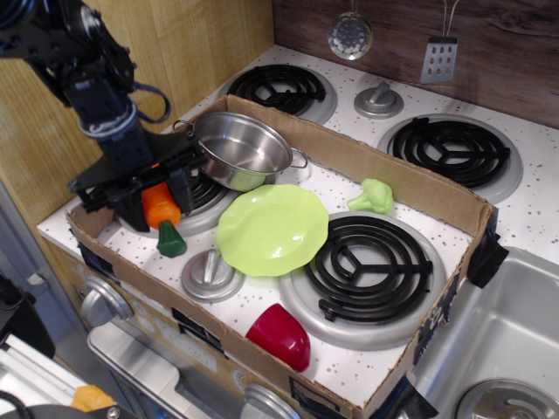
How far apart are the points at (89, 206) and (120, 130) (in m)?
0.08
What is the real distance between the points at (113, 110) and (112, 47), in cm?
3.9
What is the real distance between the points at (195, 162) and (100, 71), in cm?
10.5
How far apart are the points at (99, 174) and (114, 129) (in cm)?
5.7
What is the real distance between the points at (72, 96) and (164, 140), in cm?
8.3
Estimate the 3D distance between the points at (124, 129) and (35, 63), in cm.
6.5
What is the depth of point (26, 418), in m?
0.27
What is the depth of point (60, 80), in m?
0.34
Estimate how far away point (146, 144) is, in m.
0.38
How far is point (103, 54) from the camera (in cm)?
31.2
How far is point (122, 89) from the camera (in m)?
0.35
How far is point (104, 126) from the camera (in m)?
0.35
